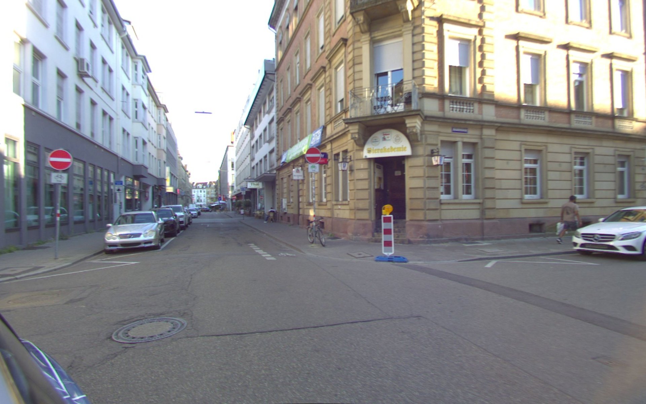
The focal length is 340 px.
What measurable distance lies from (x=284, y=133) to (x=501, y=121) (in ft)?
52.5

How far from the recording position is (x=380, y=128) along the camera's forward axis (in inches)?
503

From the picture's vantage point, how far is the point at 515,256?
390 inches

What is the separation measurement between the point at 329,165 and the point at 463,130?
19.5 feet

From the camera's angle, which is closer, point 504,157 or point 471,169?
point 504,157

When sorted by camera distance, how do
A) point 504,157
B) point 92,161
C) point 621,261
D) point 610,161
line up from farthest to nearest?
point 92,161 → point 610,161 → point 504,157 → point 621,261

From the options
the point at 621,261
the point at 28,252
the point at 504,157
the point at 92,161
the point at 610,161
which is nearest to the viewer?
the point at 621,261

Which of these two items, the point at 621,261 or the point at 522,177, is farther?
the point at 522,177

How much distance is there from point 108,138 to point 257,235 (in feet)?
40.4

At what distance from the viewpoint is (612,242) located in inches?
358

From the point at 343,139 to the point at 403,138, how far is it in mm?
3033

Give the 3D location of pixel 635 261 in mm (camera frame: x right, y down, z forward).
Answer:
(8286, 1537, 8766)

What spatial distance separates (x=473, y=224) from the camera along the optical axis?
12615 millimetres

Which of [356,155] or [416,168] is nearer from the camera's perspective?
[416,168]

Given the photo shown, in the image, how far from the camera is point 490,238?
12.7 meters

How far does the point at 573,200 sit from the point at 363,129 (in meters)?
7.97

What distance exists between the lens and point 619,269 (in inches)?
301

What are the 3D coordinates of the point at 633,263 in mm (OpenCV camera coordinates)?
(7966, 1546, 8490)

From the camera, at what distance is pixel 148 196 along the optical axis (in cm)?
3920

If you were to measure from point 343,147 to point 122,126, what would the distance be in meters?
20.5

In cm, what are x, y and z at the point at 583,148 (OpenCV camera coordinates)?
(1161, -221, 1471)

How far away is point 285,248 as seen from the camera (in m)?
13.2

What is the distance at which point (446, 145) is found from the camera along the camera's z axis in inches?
500
